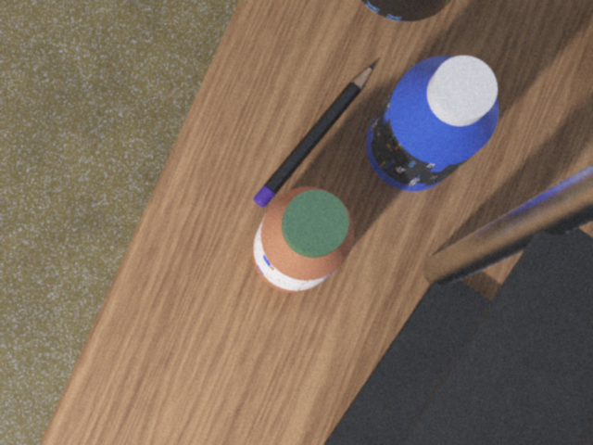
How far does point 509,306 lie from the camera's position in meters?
0.452

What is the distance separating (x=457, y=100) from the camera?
0.546 metres

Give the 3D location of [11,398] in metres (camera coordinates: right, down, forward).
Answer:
(-0.337, 0.208, 1.421)

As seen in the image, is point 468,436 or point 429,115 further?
point 429,115

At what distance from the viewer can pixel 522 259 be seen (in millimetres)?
460

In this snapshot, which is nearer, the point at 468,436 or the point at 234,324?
the point at 468,436

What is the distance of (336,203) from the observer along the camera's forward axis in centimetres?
55.0

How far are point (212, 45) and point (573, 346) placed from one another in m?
1.112

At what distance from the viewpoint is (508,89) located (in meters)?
0.680

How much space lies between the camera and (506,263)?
2.179 ft

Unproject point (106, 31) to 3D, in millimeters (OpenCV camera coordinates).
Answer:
(-238, -239, 1499)

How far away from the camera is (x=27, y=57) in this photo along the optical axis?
1.484 m

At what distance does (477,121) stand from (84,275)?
0.957 meters

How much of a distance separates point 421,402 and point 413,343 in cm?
3.1

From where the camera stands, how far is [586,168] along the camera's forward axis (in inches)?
15.94

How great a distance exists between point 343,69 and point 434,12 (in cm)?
6.0
